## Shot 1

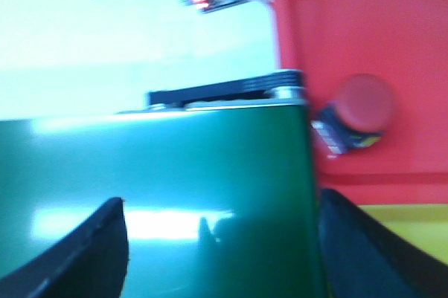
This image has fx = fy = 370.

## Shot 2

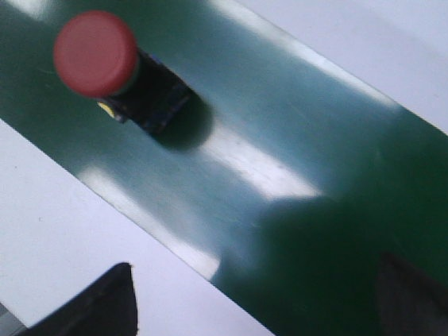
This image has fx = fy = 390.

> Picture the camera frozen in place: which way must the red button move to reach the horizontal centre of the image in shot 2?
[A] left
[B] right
B
